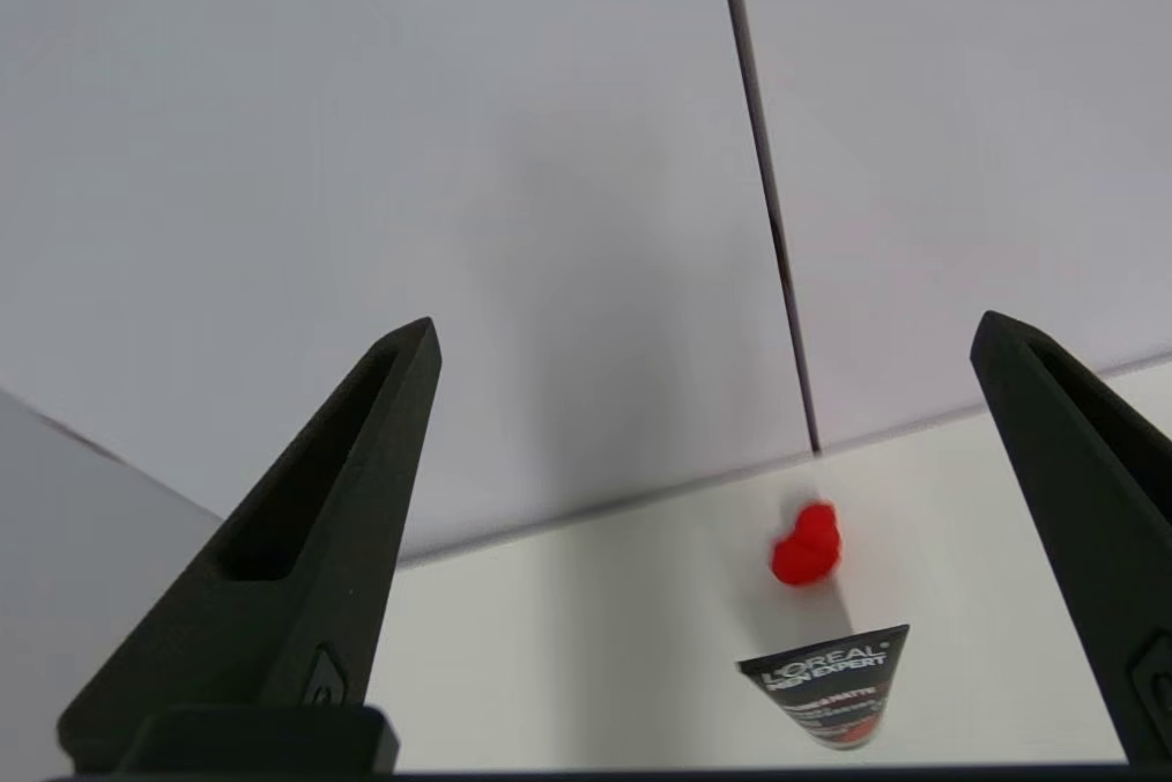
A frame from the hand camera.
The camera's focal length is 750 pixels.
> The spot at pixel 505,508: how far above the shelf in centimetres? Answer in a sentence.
It's 2.9 cm up.
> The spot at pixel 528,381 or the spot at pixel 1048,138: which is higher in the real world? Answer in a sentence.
It's the spot at pixel 1048,138.
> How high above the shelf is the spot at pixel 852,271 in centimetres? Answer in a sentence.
It's 17.6 cm up.
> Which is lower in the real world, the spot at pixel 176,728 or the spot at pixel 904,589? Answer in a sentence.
It's the spot at pixel 904,589.
